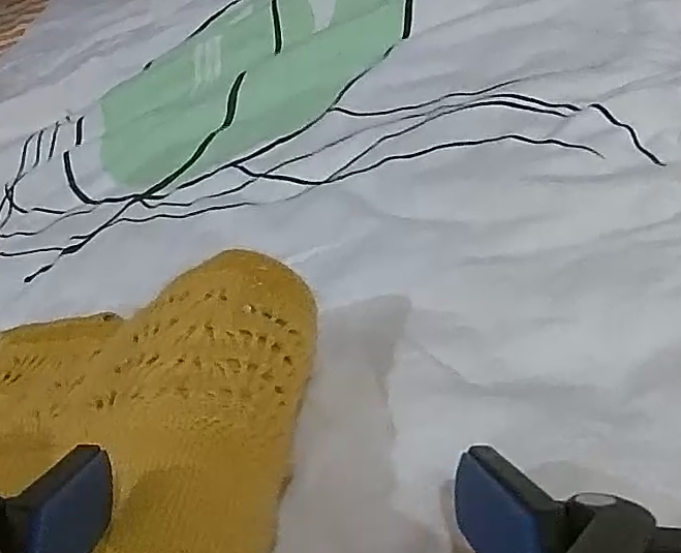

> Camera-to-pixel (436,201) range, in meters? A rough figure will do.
0.26 m
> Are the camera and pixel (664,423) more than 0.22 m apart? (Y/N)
N
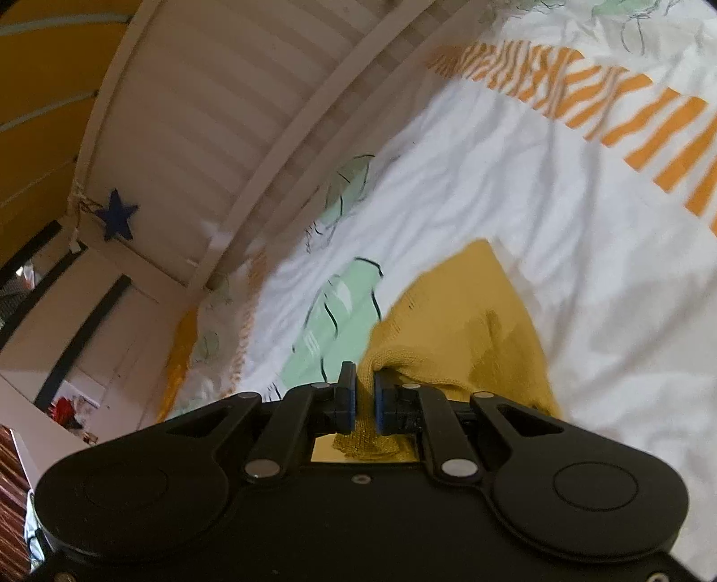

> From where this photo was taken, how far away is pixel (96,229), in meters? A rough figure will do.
1.12 m
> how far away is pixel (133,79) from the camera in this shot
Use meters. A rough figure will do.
0.81 m
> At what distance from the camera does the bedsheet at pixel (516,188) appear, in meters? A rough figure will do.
0.26 m
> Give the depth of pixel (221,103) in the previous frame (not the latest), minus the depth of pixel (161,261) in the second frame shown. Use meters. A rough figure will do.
-0.88 m
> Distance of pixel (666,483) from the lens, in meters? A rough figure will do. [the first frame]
0.14 m
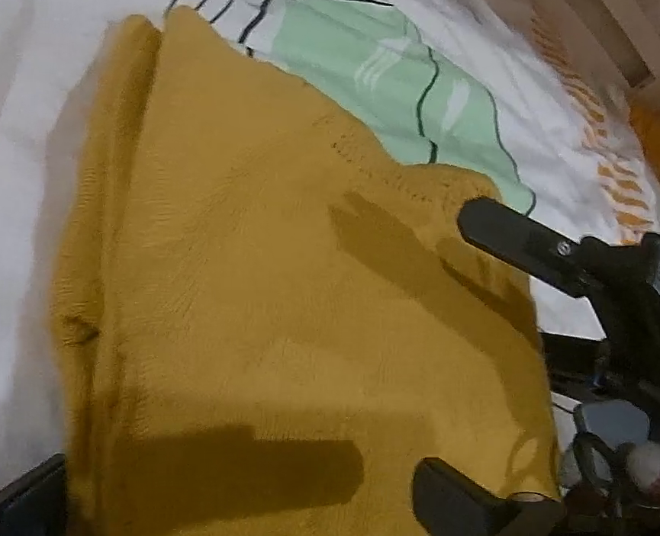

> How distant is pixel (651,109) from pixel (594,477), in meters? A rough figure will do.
1.27 m
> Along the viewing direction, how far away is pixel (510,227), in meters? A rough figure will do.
0.18 m
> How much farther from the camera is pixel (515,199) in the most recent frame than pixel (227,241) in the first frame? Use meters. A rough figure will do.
0.07 m
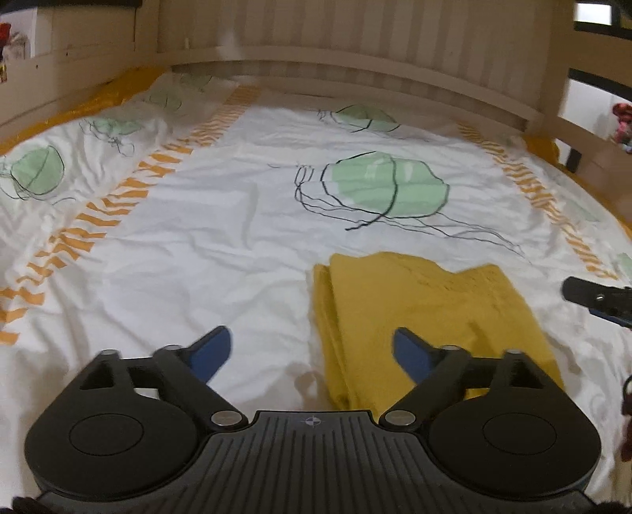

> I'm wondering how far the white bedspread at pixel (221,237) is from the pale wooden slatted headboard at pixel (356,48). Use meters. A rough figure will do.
1.09 m
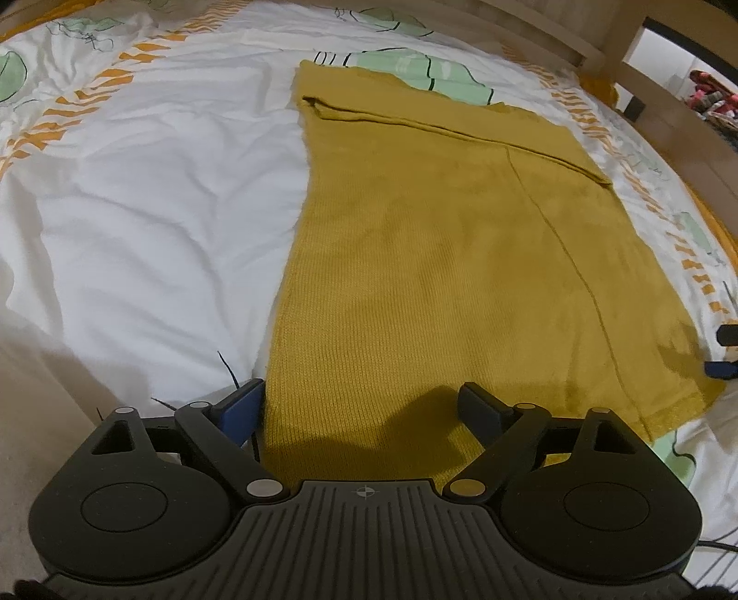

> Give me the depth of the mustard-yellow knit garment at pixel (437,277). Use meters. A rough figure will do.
0.18 m
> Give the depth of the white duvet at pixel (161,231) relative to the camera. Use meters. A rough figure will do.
0.15 m
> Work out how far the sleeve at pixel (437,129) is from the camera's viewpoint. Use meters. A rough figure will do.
0.29 m
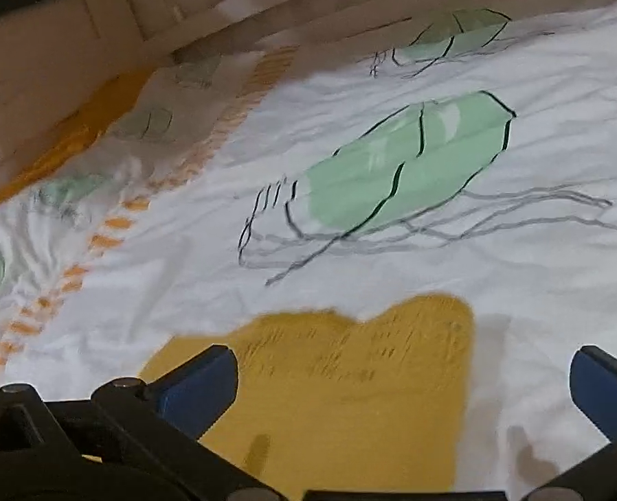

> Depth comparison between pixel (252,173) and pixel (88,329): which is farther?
pixel (252,173)
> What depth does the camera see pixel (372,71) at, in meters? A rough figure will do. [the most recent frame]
0.85 m
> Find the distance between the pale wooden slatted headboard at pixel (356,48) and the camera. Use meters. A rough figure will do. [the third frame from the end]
0.94 m
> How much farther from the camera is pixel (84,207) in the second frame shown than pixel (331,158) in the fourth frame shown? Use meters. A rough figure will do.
0.46 m
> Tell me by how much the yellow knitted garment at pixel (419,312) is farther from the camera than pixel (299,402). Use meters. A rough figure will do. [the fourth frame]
0.04 m
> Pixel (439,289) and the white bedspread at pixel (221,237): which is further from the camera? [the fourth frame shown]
the white bedspread at pixel (221,237)
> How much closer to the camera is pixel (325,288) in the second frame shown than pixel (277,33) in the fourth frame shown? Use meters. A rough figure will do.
0.42 m
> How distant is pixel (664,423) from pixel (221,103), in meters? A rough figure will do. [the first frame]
0.32 m
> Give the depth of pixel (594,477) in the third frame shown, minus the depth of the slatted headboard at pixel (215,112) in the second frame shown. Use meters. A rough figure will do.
-0.74 m
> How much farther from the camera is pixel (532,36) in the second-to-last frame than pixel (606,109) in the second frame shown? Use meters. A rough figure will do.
0.69 m
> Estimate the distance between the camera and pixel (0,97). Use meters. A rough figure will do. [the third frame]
0.15 m
